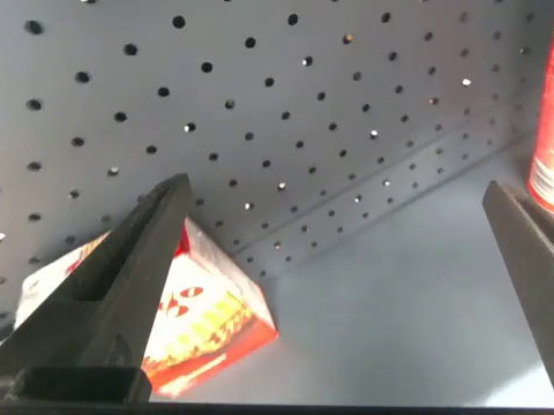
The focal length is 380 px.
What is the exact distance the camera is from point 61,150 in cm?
19.6

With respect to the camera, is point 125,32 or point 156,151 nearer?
point 125,32

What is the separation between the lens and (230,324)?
0.258 m

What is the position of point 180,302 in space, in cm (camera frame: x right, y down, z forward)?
(-5.6, 5.6, 22.5)

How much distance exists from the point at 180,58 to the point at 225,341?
0.188 m

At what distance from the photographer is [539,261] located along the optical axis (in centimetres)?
9.0

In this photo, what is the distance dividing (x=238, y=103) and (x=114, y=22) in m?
0.069

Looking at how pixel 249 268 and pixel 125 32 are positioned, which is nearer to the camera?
pixel 125 32

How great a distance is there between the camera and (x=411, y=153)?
284 mm

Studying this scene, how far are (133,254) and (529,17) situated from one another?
0.919ft

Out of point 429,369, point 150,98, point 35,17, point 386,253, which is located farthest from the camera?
point 386,253

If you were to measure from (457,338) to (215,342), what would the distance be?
16.8 centimetres

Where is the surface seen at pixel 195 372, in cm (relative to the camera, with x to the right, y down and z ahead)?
(-6.0, 12.4, 28.4)

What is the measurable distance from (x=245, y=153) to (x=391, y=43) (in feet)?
0.357

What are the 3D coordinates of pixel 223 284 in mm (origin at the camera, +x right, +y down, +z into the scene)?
(-32, 46, 230)

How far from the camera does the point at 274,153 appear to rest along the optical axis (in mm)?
243

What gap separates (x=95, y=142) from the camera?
0.199 metres

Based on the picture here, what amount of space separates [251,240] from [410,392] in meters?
0.153

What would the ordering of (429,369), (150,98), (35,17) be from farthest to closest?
(429,369) → (150,98) → (35,17)

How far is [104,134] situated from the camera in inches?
7.80

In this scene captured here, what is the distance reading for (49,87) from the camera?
17.4 centimetres

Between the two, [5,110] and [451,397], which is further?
[451,397]

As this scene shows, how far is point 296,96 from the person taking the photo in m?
0.220
